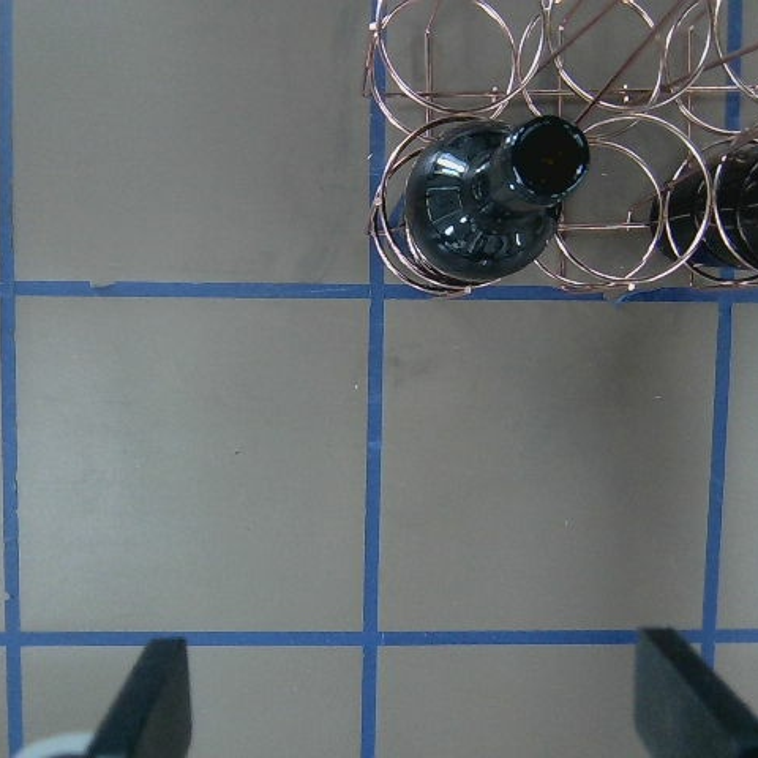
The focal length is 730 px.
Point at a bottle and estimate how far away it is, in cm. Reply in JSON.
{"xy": [477, 236], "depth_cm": 31.3}
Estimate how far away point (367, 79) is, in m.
0.478
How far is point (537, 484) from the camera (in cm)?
50.0
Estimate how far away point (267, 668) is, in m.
0.504
